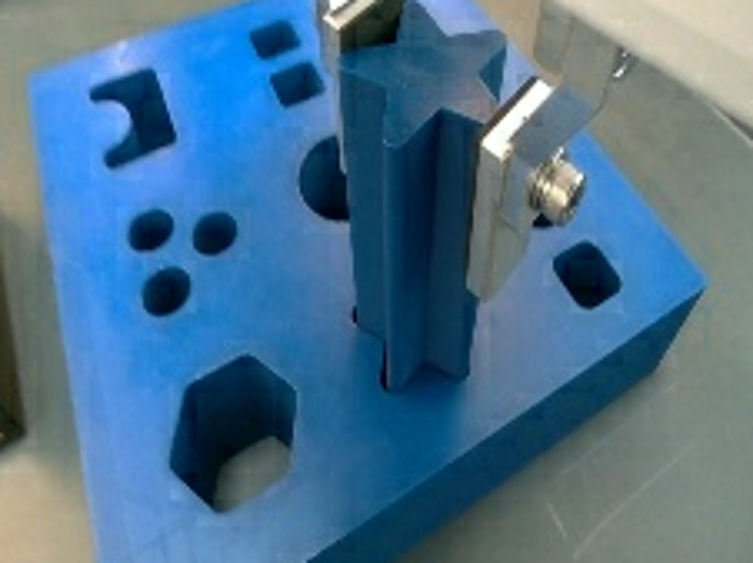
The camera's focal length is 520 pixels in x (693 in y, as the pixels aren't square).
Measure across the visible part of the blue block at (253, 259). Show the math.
True size ≈ 24.2 cm
Opposite edges: (104, 52), (441, 519)
Apparent size = √((441 − 104)² + (519 − 52)²) = 576 px
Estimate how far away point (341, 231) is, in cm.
20.7
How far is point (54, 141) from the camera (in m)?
0.236
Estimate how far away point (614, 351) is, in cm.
19.5
